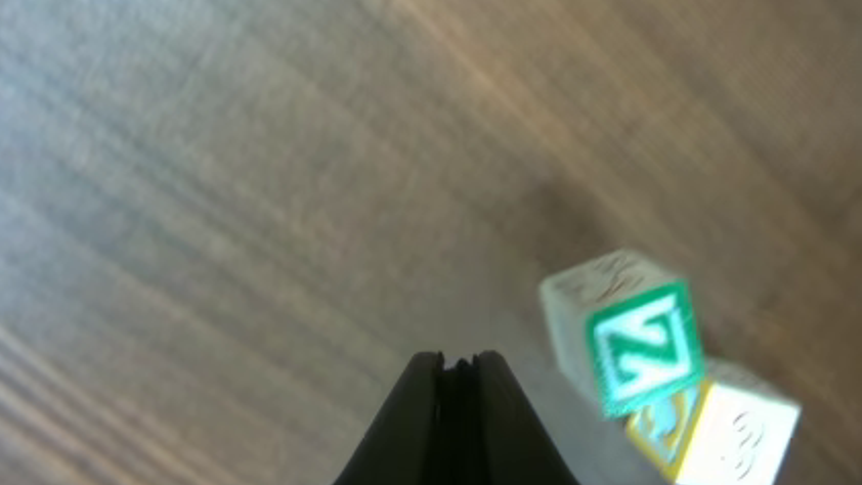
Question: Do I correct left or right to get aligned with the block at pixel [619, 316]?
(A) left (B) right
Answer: B

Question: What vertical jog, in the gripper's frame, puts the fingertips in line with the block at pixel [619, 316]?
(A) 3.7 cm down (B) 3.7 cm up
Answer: A

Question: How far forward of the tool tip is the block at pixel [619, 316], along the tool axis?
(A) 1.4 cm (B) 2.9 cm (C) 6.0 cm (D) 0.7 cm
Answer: C

